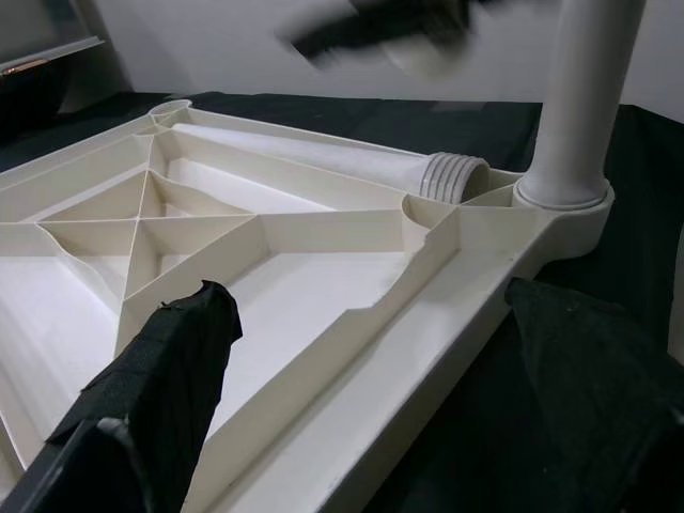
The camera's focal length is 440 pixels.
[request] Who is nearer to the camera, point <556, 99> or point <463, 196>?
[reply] Point <556, 99>
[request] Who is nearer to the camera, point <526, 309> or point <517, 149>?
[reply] Point <526, 309>
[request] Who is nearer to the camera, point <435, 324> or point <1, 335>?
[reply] Point <435, 324>
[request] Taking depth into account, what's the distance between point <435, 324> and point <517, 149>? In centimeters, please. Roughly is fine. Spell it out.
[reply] Twenty-five centimetres
